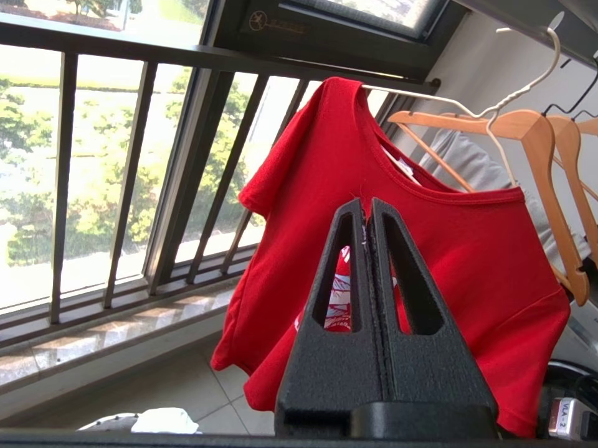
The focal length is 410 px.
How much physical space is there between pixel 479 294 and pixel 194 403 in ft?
3.58

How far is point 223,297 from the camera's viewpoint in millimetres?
1359

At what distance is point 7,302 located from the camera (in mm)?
955

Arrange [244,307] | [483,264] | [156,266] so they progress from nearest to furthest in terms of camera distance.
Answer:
[483,264] < [244,307] < [156,266]

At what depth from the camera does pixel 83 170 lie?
0.83 m

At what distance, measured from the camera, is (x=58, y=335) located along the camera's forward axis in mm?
1059

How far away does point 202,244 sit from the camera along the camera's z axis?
4.161ft

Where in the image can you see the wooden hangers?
(541, 154)

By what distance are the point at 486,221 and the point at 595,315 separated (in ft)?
3.58

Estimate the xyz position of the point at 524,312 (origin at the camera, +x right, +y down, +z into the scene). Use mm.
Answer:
(297, 116, 509)

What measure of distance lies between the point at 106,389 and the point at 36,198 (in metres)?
0.73

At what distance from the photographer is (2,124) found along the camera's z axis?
68.2cm

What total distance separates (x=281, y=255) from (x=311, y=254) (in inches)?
2.29

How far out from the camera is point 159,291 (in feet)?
4.10

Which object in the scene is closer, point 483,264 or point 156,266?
point 483,264

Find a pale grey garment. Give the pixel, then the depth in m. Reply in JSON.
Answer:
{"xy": [466, 165], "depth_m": 0.804}

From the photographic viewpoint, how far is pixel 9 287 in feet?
3.05

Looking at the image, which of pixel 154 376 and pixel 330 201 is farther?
pixel 154 376

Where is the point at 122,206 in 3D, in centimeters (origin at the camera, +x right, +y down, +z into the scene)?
(-39.5, -3.9, 93.8)
